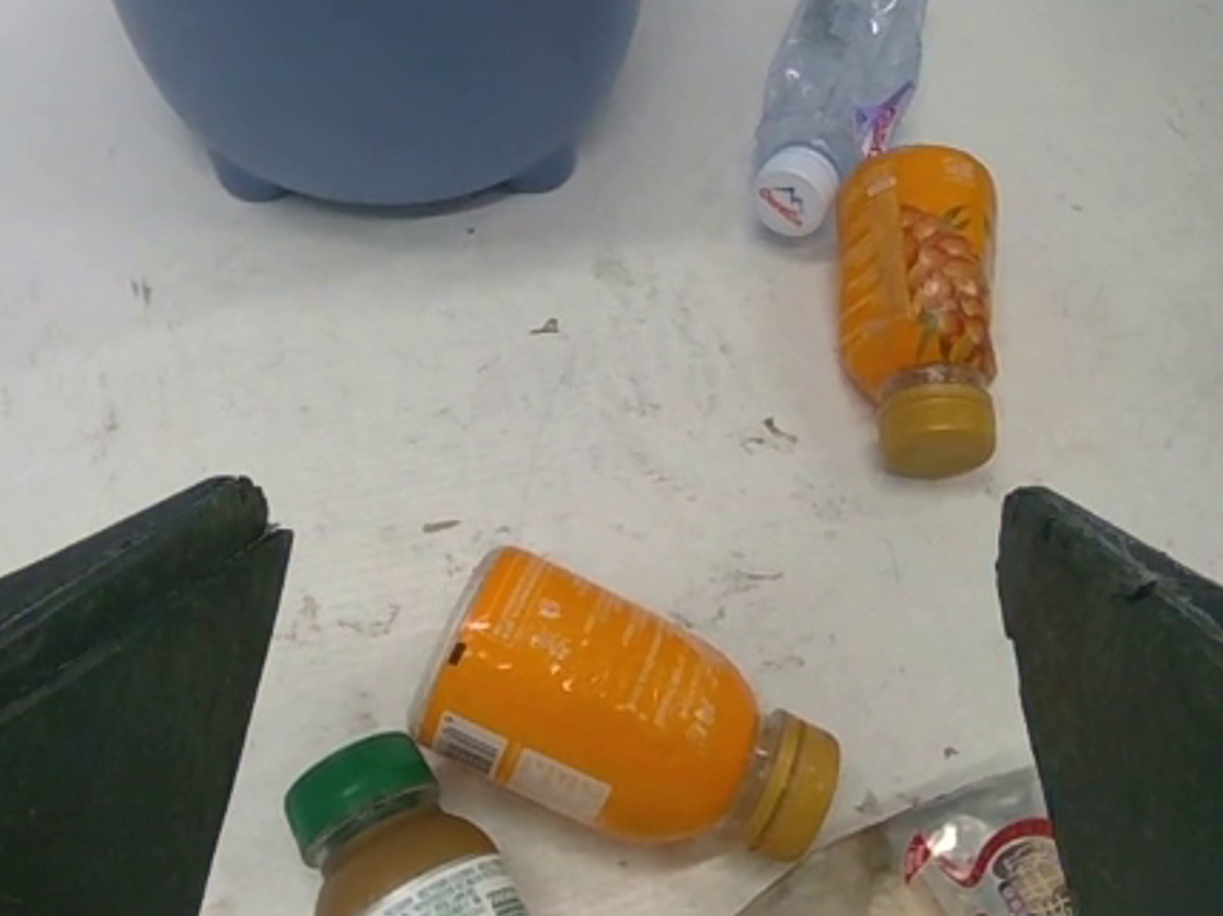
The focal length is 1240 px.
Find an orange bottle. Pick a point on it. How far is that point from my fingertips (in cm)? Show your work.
Where the fingertips would meet: pixel (630, 508), depth ≈ 14.9 cm
Orange bottle: pixel (584, 701), depth ≈ 33.2 cm
Ahead = object depth - fingertip depth = 33.2 - 14.9 = 18.3 cm
Right of the fingertips ≈ -1.9 cm
Down from the fingertips ≈ 7.3 cm
Distance = sqrt(ahead^2 + right^2 + down^2) = sqrt(18.3^2 + (-1.9)^2 + 7.3^2) = 19.8 cm
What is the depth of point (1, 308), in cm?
45.9
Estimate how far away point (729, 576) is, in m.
0.422
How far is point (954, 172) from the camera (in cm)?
45.1
